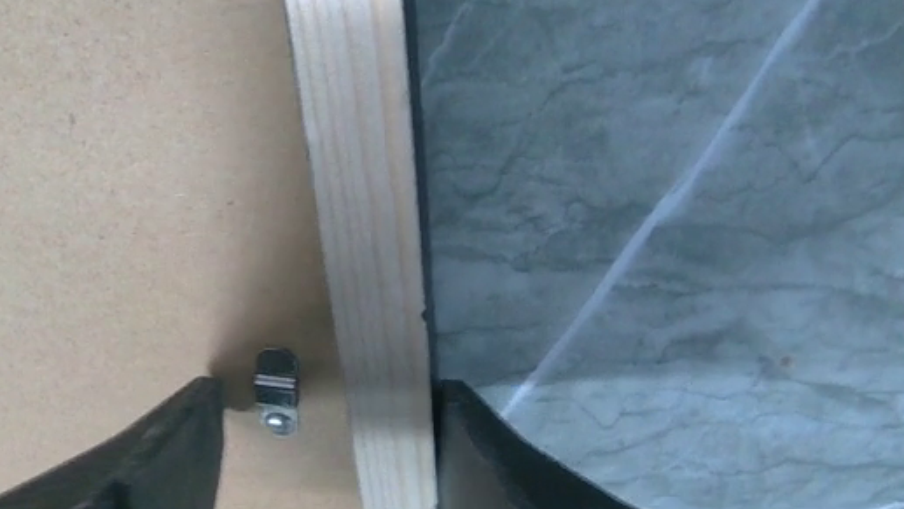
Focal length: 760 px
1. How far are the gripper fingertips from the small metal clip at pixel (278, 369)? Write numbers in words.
One centimetre
